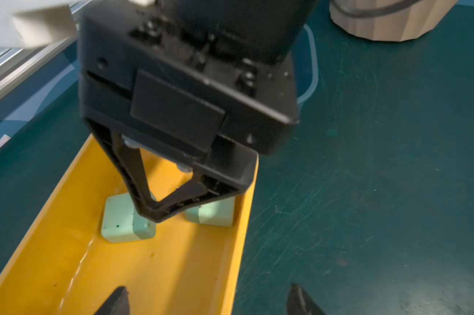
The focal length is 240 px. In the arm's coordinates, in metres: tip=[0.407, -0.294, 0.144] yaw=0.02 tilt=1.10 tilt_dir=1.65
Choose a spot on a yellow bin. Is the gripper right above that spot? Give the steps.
Yellow bin: pixel (176, 271)
Where the gripper would land: (221, 301)
Error right in the picture: about -0.041 m
Error up in the picture: about 0.027 m
Picture right, in the arm's axes = (cos(yaw), sin(yaw)) = (cos(0.02), sin(0.02)) = (1.000, 0.020)
Picture up, in the arm's axes = (-sin(yaw), cos(yaw)) = (-0.020, 1.000)
Move = error right * picture right + error up * picture up = -0.041 * (1.000, 0.020) + 0.027 * (-0.020, 1.000) = (-0.042, 0.026) m
New position = tip + move = (0.407, -0.294) + (-0.042, 0.026) = (0.365, -0.268) m
Distance to move = sqrt((-0.042)^2 + 0.026^2) = 0.049 m
Lined up (within 0.02 m)? 0.049 >= 0.02, so no
